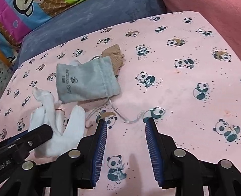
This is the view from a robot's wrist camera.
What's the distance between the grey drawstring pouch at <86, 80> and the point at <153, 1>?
580 millimeters
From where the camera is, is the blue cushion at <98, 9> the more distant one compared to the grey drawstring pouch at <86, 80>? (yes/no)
yes
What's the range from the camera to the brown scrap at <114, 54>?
298 millimeters
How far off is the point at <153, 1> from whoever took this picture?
599 millimeters
